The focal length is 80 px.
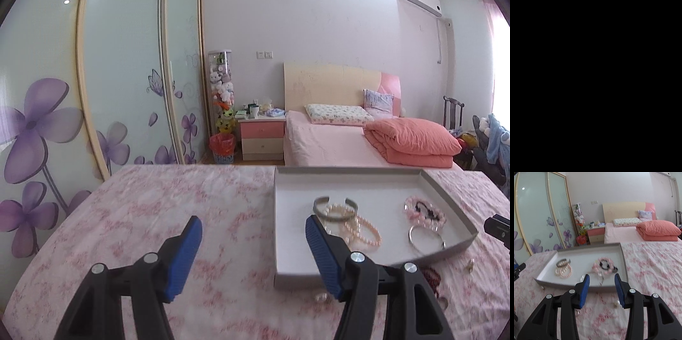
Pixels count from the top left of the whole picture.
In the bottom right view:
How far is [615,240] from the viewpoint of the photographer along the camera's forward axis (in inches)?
44.27

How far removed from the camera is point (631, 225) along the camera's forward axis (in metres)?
1.519

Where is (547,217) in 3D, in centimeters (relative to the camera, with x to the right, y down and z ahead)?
(-93.8, -69.5, 111.4)

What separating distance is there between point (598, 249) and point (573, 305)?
0.981 ft

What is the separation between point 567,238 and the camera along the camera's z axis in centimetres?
176.4

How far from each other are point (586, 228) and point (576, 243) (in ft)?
1.827

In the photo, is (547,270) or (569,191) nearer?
(547,270)

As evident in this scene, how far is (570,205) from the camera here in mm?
1858

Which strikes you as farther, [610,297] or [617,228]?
[617,228]

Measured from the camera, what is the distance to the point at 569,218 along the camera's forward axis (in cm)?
187.3

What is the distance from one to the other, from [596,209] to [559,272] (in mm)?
2092

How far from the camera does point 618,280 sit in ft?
0.311

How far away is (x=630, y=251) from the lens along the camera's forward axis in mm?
313

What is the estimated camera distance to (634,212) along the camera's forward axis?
1.716m

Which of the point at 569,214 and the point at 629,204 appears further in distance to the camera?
the point at 569,214

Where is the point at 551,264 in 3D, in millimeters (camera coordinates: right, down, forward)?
(-225, 41, 341)

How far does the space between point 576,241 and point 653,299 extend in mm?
2351

